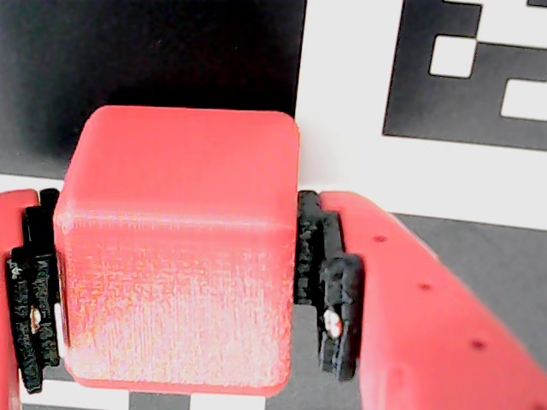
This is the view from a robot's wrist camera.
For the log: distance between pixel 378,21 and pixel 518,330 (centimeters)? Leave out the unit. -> 4.2
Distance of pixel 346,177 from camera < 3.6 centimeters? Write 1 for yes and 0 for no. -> 0
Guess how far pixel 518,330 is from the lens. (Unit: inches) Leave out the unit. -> 2.7
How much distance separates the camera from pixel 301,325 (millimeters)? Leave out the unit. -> 69
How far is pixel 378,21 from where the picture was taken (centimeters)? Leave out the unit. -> 5.3
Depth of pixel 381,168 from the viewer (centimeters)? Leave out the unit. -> 6.0
